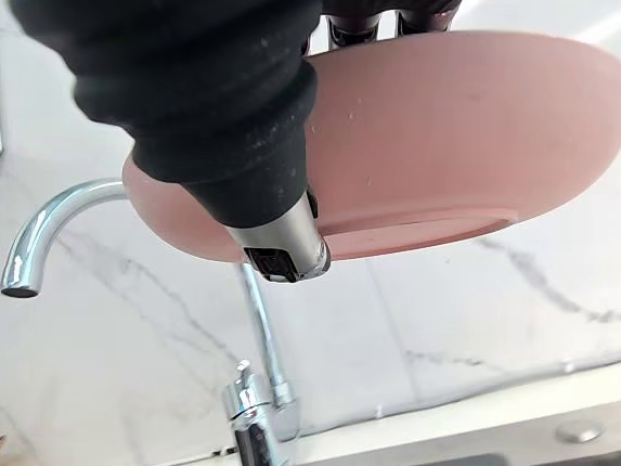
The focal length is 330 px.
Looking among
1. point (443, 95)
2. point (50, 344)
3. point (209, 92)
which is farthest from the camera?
point (50, 344)

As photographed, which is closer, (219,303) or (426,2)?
(426,2)

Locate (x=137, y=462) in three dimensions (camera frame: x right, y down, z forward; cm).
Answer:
(-25.5, 33.8, 46.7)

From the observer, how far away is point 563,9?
0.382 m

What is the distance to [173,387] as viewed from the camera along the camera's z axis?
1.507ft

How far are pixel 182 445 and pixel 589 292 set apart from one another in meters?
0.534

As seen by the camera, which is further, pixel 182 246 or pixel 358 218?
pixel 182 246

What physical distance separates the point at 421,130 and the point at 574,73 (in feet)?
0.117

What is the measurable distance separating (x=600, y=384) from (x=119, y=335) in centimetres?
59.2

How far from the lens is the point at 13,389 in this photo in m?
0.539

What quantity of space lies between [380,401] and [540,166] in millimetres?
369

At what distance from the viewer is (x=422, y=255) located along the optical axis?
0.399 metres

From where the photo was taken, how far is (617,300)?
0.324 metres

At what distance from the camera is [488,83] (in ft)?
0.274

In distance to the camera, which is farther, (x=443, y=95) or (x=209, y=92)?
(x=443, y=95)

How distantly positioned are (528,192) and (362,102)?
6.6 centimetres

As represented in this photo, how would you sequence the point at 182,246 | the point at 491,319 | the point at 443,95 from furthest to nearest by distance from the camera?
1. the point at 491,319
2. the point at 182,246
3. the point at 443,95

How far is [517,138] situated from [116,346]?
564mm

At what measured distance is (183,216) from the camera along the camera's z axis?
0.122 metres

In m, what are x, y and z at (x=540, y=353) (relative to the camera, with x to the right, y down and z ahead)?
(0.237, 0.125, 0.339)

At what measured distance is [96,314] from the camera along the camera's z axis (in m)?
0.497

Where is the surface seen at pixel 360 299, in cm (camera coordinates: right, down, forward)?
(6.3, 8.5, 41.4)

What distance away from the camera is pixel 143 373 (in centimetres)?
47.4
